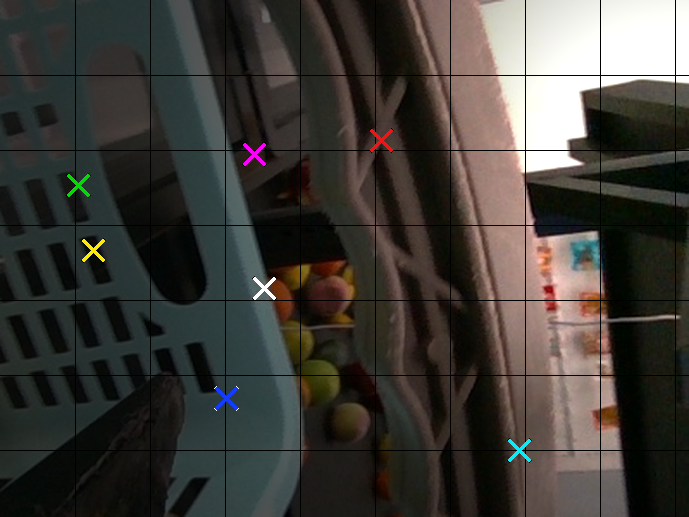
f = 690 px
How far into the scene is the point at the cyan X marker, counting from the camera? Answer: 0.083 meters
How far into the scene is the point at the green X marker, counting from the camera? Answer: 0.292 meters
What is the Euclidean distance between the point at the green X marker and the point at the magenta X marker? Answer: 0.541 meters
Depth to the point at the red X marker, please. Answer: 0.073 meters
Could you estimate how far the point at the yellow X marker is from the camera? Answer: 0.312 meters
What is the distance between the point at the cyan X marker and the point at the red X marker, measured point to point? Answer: 0.041 meters
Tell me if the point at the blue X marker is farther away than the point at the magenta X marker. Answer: Nope
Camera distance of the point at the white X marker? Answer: 0.307 meters
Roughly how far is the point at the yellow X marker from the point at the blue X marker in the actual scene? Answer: 0.088 meters
